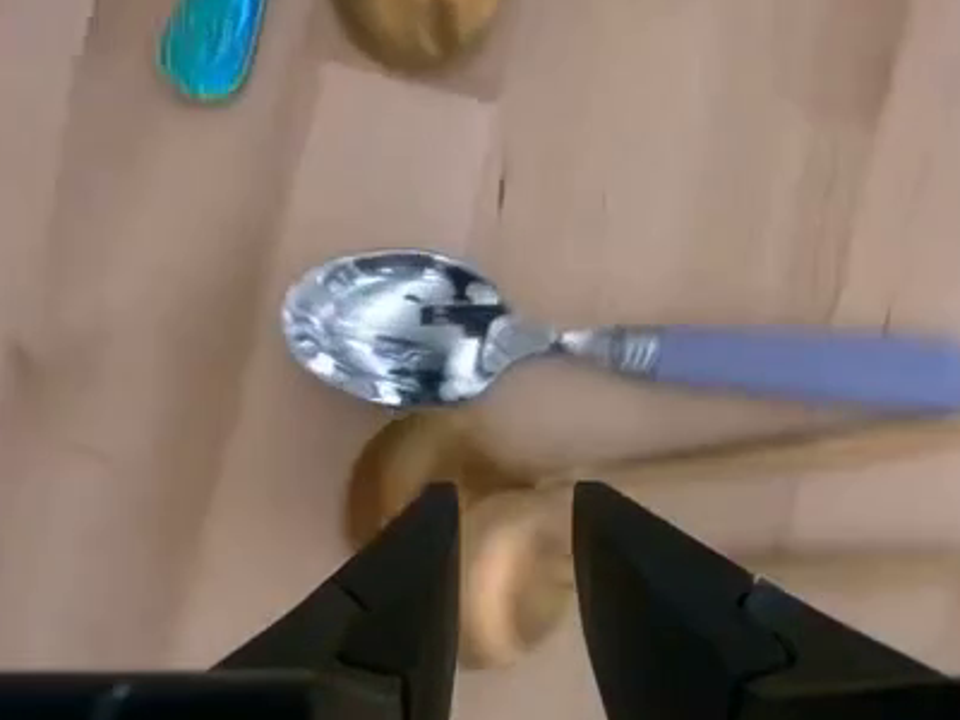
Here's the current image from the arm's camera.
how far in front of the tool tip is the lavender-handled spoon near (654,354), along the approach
In the pointing direction, the distance still to close between the jaws and the lavender-handled spoon near (654,354) is 71 millimetres.

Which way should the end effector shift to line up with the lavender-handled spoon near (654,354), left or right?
Aligning the TCP with the lavender-handled spoon near (654,354) requires a shift to the right.

